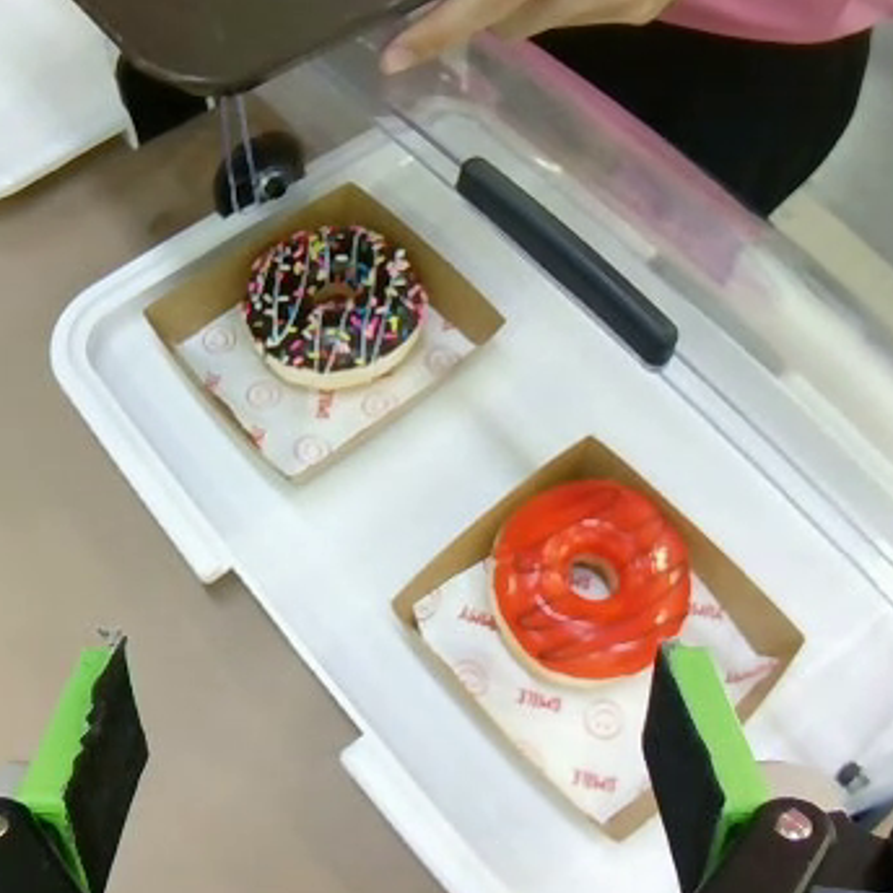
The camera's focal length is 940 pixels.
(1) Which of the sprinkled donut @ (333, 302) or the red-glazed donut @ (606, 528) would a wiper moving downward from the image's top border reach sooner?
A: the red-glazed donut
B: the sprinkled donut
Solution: B
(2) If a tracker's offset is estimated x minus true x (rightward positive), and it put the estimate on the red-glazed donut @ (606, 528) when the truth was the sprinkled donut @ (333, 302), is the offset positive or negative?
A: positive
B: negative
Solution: A
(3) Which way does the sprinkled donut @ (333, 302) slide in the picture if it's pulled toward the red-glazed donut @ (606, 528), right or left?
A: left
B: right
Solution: B
